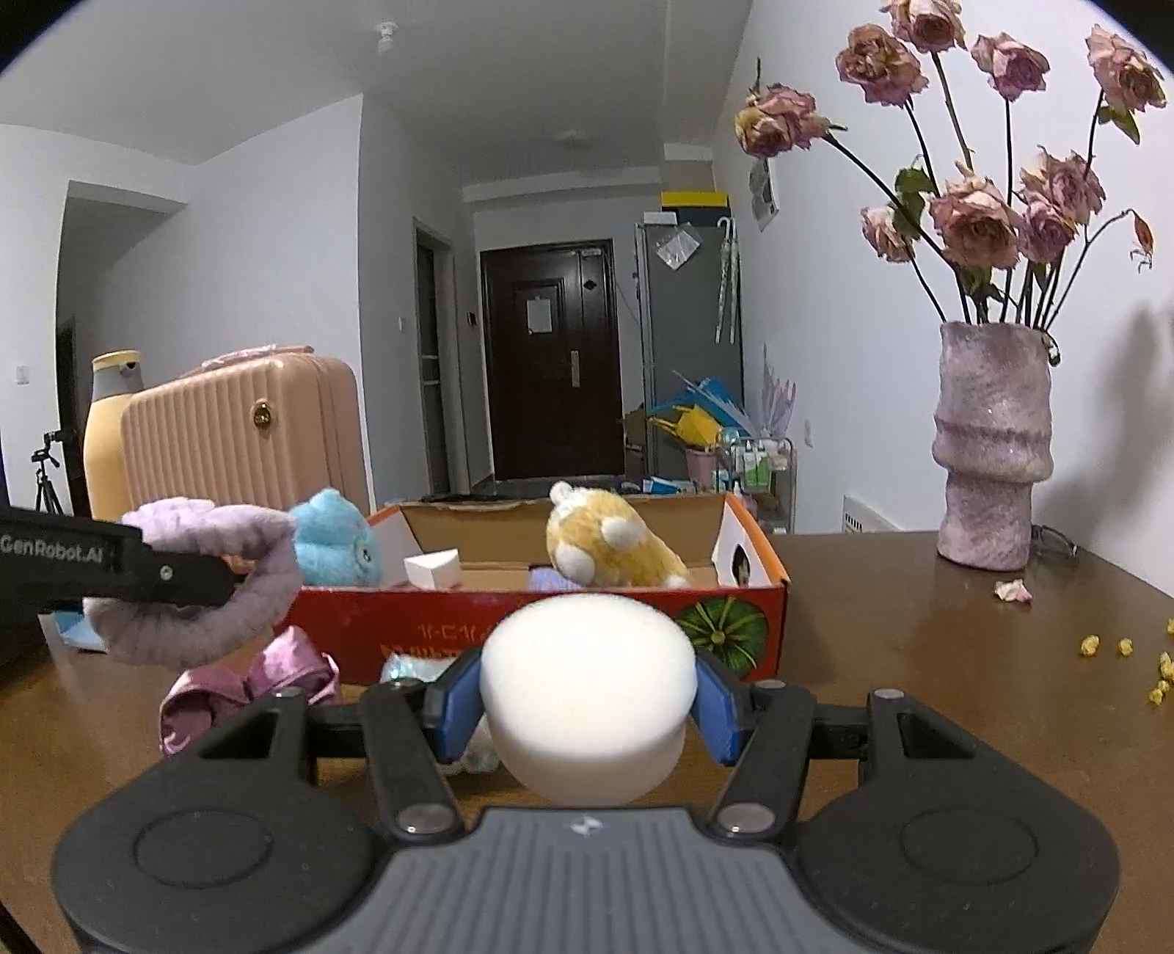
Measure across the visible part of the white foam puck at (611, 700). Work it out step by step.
Real size ≈ 4.6 cm
Endpoints: (483, 700), (693, 700)
Size in pixels = 693 − 483 = 210 px
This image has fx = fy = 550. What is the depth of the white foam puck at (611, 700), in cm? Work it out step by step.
Depth = focal length × real size ÷ size in pixels = 550 × 4.6 ÷ 210 = 12.0 cm
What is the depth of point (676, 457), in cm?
293.9
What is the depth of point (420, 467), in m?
3.40
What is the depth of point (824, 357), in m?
1.50
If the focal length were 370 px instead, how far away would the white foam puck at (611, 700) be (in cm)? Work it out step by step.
Depth = focal length × real size ÷ size in pixels = 370 × 4.6 ÷ 210 = 8.1 cm
